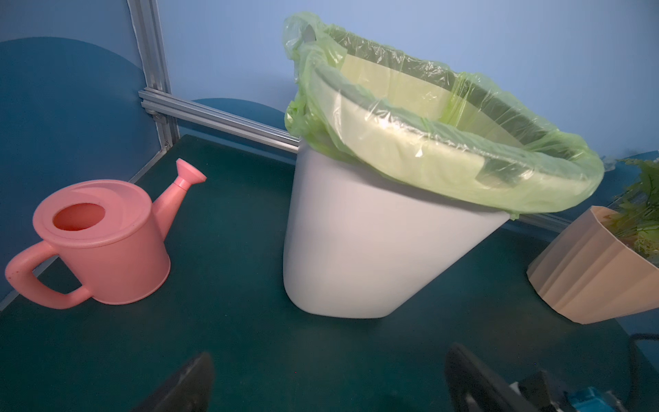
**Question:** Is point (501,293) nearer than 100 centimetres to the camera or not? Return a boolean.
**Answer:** True

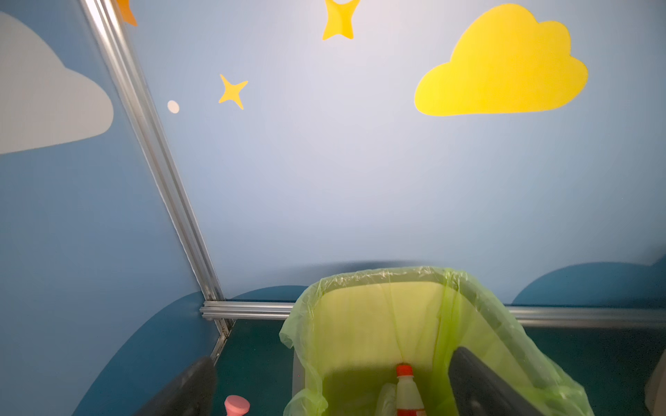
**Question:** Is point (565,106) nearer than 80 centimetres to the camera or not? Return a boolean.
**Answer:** True

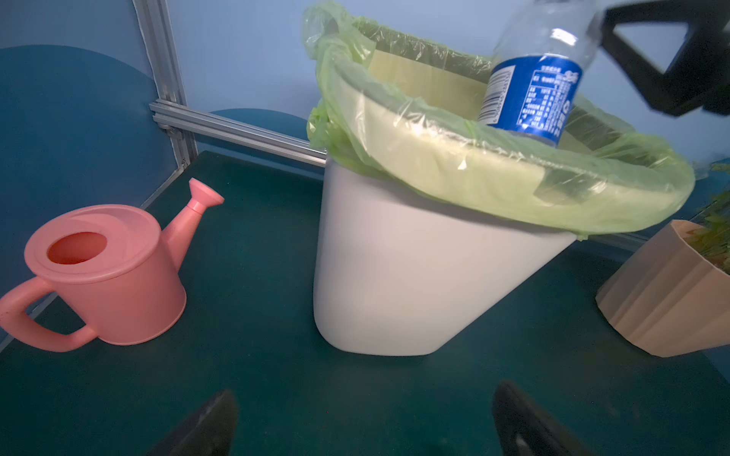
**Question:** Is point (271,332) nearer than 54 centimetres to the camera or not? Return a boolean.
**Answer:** True

